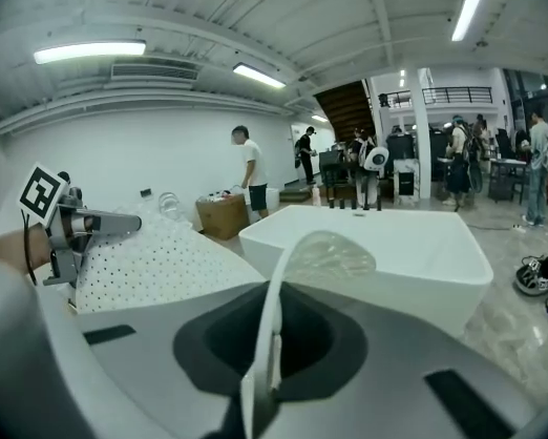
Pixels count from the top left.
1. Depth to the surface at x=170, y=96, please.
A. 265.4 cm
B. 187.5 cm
B. 187.5 cm
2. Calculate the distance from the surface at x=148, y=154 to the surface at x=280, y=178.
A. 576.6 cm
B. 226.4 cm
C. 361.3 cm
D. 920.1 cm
C. 361.3 cm
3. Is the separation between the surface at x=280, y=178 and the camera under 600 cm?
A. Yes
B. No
A. Yes
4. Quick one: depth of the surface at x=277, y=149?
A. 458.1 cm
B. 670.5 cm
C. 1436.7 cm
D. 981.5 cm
A. 458.1 cm
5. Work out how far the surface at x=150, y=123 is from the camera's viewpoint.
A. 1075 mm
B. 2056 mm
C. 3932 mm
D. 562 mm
B. 2056 mm
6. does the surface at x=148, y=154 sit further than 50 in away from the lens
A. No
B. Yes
B. Yes
